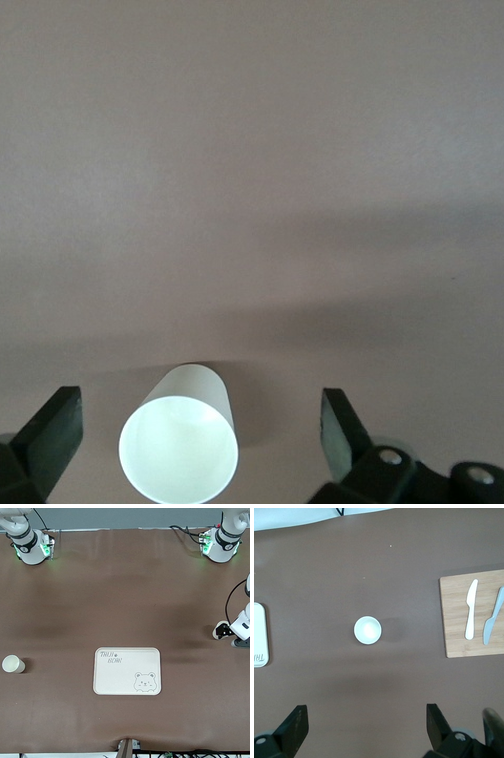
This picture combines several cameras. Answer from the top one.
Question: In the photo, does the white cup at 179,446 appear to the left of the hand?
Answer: Yes

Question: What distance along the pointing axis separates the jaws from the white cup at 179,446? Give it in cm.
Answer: 14.6

